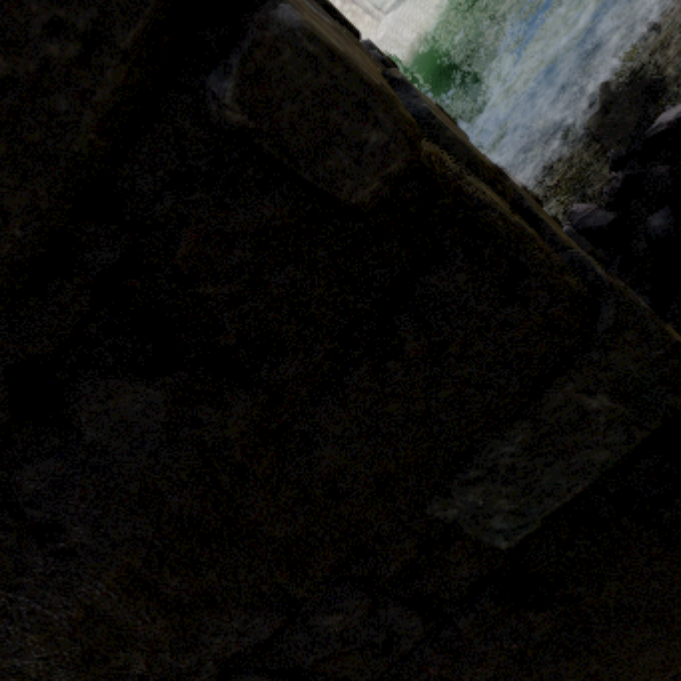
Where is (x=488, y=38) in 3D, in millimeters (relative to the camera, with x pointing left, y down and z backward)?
(-4743, -9361, -19584)

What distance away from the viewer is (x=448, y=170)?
1.28m

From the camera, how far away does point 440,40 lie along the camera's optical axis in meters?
23.0

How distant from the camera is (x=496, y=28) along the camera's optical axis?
19.5m

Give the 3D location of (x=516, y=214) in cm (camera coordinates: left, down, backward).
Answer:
(-46, -32, -161)

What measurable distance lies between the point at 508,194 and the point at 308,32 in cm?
95

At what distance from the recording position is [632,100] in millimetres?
9682

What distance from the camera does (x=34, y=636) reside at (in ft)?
5.22

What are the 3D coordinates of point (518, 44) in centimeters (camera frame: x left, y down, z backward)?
(-505, -819, -1737)

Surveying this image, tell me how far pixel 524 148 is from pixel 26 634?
45.1ft

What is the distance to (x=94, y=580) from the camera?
1.52 metres

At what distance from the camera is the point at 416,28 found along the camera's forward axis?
25359 mm

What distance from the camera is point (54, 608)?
5.08 ft

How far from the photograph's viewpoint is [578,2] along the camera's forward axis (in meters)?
15.5
